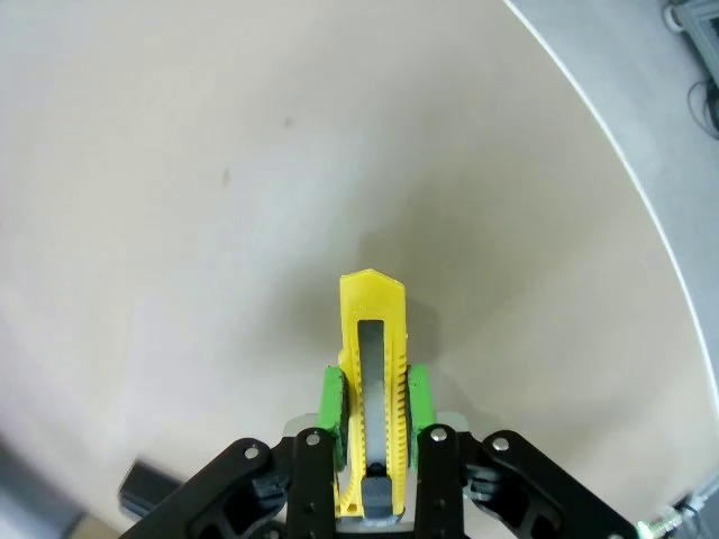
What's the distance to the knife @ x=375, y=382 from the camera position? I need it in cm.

I'd estimate 13.1 cm.

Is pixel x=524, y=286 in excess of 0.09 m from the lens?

Yes.

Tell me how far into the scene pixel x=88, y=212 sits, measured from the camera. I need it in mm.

160 mm.

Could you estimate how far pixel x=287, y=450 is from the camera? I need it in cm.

About 10.2 cm.

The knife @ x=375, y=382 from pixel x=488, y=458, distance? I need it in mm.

That's roughly 48 mm.

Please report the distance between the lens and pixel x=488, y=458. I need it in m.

0.094 m.

